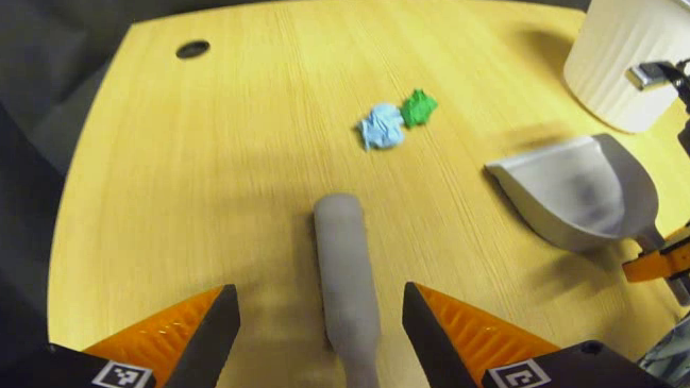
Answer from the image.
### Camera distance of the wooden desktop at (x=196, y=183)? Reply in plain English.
From the lens, the wooden desktop at (x=196, y=183) is about 31.5 centimeters away.

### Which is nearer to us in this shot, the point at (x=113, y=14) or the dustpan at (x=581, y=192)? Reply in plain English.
Of the two, the point at (x=113, y=14) and the dustpan at (x=581, y=192), the one nearest the camera is the dustpan at (x=581, y=192).

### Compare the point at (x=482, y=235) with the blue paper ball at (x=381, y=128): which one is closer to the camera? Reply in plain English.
Looking at the point at (x=482, y=235) and the blue paper ball at (x=381, y=128), the camera sits closer to the point at (x=482, y=235).

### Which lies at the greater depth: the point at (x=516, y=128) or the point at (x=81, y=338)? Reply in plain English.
Of the two, the point at (x=516, y=128) and the point at (x=81, y=338), the farther is the point at (x=516, y=128).

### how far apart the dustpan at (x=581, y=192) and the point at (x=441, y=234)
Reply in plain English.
Measured in 3D, the distance from the dustpan at (x=581, y=192) to the point at (x=441, y=234) is 16.9 centimeters.

